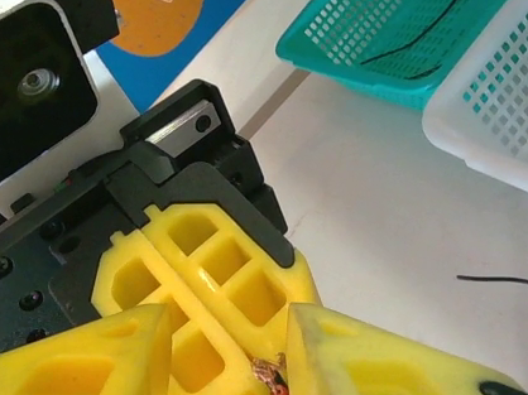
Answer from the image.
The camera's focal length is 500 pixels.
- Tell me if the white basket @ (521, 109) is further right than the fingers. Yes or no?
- Yes.
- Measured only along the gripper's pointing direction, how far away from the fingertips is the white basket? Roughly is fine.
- 31cm.
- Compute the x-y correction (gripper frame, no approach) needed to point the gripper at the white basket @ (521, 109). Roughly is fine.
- Right: 24cm / down: 8cm.
